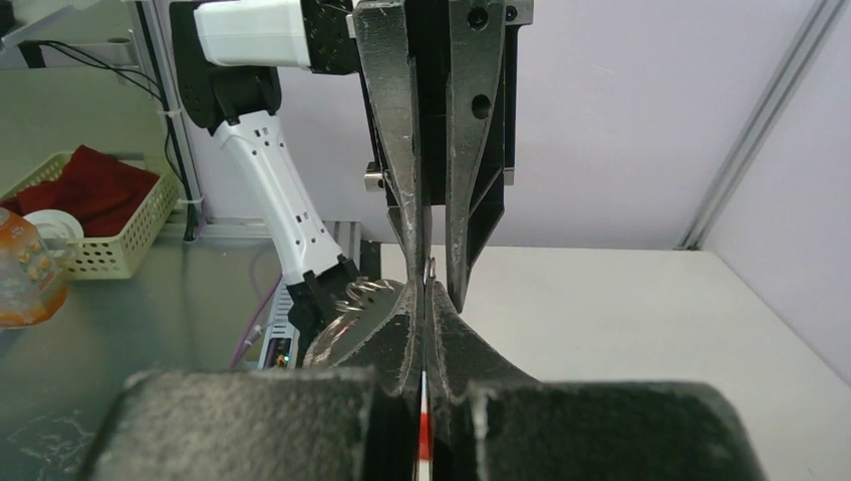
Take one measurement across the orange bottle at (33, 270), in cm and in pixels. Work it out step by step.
True size: about 13.1 cm
Opposite edges: (33, 226), (33, 325)
Size in pixels = 325 - 226 = 99 px
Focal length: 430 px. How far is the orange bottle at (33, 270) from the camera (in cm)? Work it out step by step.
Distance from the camera = focal length * true size / size in pixels = 430 * 13.1 / 99 = 56.9 cm
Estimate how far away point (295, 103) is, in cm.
70.8
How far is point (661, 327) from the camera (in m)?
0.709
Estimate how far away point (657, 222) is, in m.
0.930
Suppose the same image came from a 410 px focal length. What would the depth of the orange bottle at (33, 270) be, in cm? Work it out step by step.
Distance from the camera = focal length * true size / size in pixels = 410 * 13.1 / 99 = 54.3 cm
